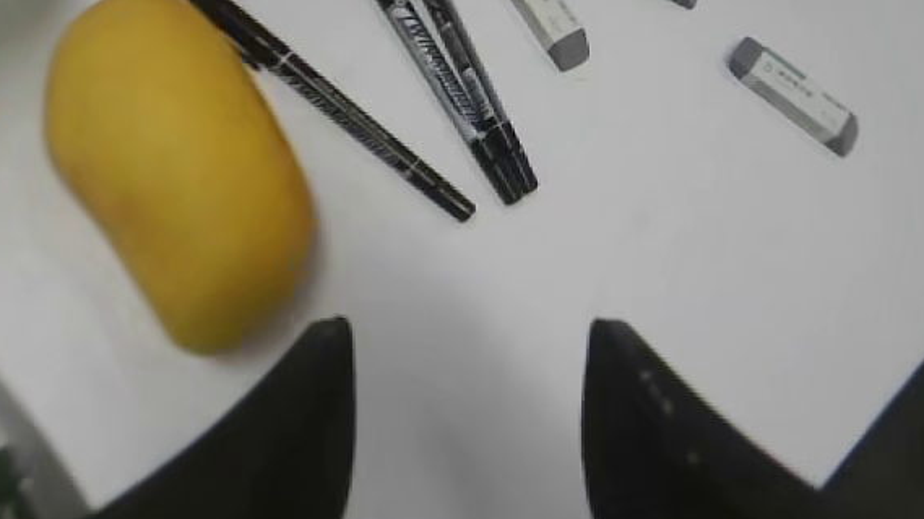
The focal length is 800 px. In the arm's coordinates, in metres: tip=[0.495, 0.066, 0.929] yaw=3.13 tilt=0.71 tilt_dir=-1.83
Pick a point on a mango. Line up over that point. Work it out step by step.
Mango: pixel (176, 185)
Where the gripper would land: (359, 413)
Gap right in the picture ≈ -0.060 m
Gap up in the picture ≈ 0.060 m
Picture right, in the arm's axes = (cos(yaw), sin(yaw)) = (cos(3.13), sin(3.13)) = (-1.000, 0.012)
Picture up, in the arm's axes = (-sin(yaw), cos(yaw)) = (-0.012, -1.000)
Move = gap right × picture right + gap up × picture up = -0.060 × (-1.000, 0.012) + 0.060 × (-0.012, -1.000) = (0.059, -0.061) m
Target = tip + move = (0.495, 0.066) + (0.059, -0.061) = (0.554, 0.005) m
Length of the move = √(0.059² + (-0.061)²) = 0.085 m
Already lined up (within 0.02 m)? 0.085 ≥ 0.02, so no
